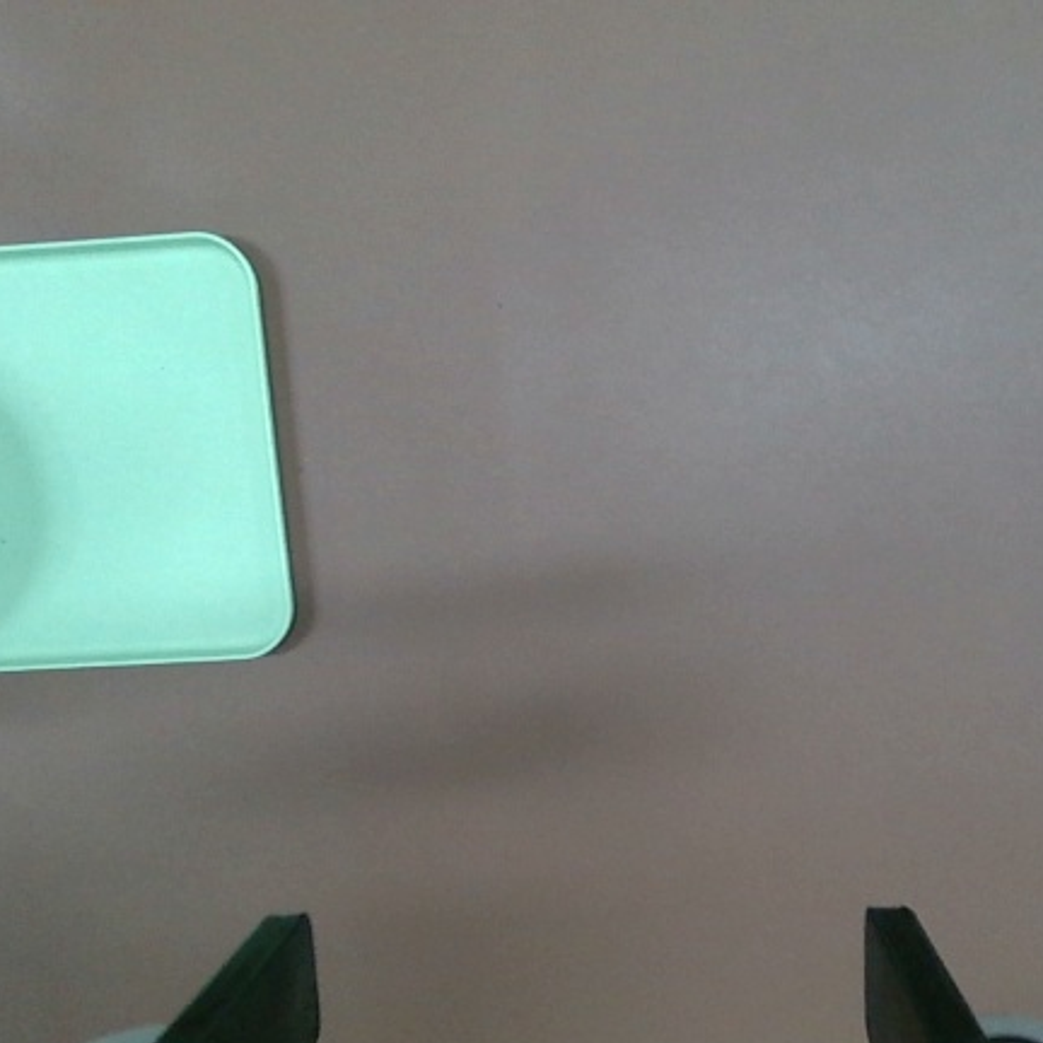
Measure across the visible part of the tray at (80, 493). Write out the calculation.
Actual size ≈ 26.7 cm
Opposite edges: (62, 245), (85, 665)
Size in the image = sqrt((85 - 62)^2 + (665 - 245)^2) = 421 px
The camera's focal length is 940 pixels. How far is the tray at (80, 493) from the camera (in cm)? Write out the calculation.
Depth = focal length * actual size / size in the image = 940 * 26.7 / 421 = 59.6 cm
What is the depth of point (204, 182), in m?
0.565
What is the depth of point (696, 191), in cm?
55.3
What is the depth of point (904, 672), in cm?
59.2
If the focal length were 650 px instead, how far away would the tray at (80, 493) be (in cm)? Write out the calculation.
Depth = focal length * actual size / size in the image = 650 * 26.7 / 421 = 41.2 cm
